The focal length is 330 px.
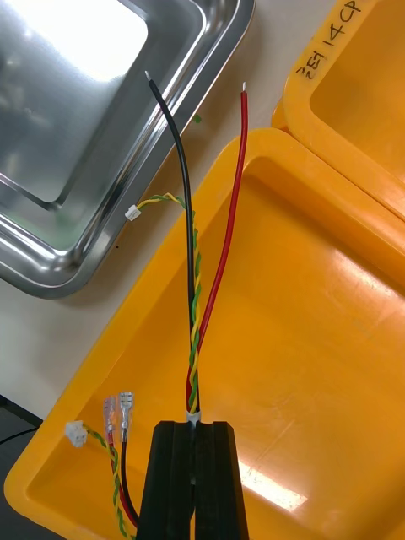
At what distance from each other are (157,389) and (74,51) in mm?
264

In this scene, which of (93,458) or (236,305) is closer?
(236,305)

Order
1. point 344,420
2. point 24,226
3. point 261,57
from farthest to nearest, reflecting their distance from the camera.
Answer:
point 344,420 → point 24,226 → point 261,57

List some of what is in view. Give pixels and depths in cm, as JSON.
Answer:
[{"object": "tray", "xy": [76, 126], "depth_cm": 23.9}]

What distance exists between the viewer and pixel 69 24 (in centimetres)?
22.4

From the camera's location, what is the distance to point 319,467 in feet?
0.968

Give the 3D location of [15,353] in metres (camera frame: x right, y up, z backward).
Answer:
(-0.153, -0.072, -0.282)

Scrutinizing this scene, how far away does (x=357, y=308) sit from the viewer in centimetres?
26.1

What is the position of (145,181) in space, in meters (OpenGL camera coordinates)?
(-0.033, 0.057, -0.218)

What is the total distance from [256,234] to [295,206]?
0.035m

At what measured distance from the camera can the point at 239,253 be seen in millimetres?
255

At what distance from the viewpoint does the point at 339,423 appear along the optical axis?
284 mm

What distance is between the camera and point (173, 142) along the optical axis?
0.212 m

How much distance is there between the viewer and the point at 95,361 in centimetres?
20.7

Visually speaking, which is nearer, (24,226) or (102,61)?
(102,61)

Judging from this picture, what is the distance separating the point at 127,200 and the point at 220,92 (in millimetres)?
101

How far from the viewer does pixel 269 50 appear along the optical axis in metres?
0.225

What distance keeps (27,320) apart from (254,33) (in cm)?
27.5
